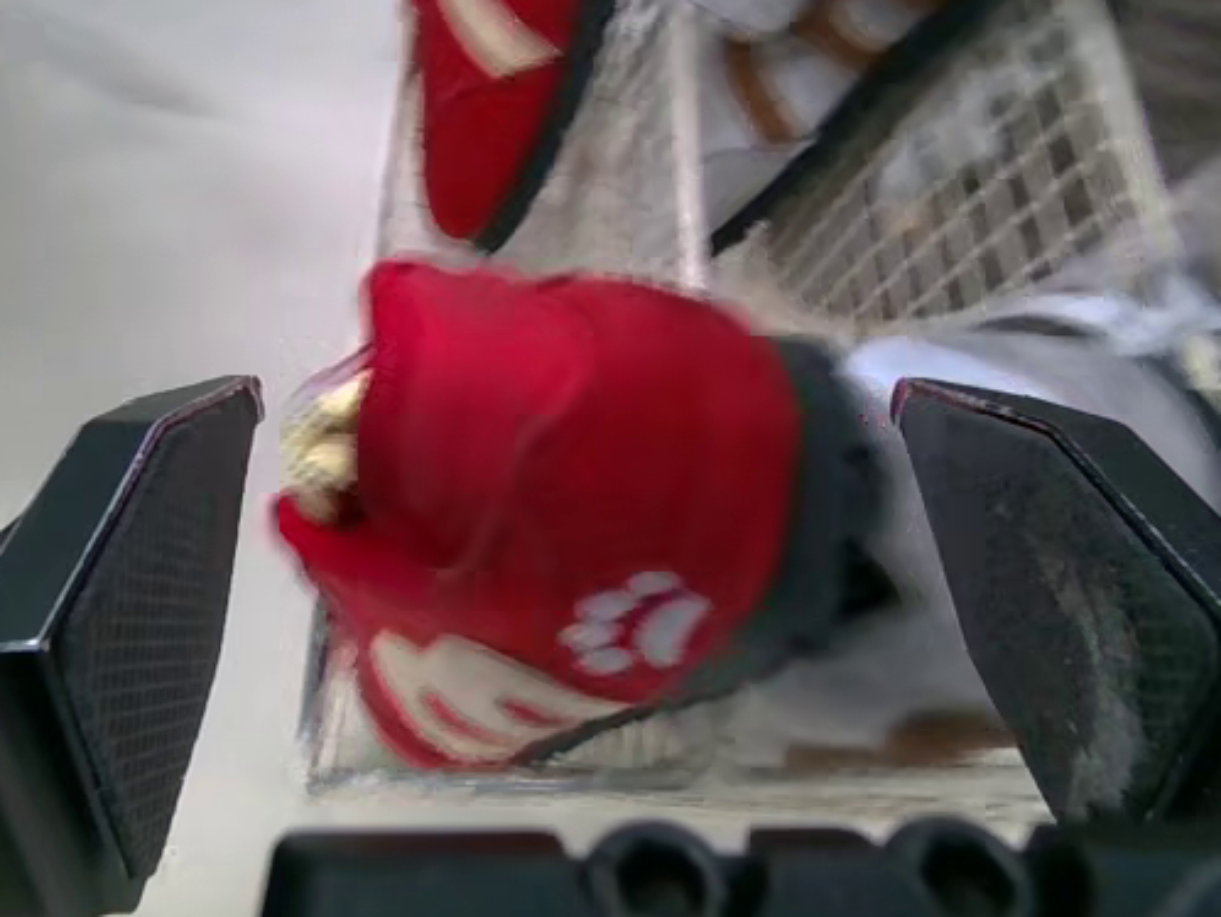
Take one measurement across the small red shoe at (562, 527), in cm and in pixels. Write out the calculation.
Physical size ≈ 7.7 cm
Opposite edges: (278, 503), (840, 551)
Size in pixels = √((840 − 278)² + (551 − 503)²) = 564 px
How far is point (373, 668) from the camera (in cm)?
15.3
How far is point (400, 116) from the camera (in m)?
0.337
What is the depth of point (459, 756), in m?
0.156
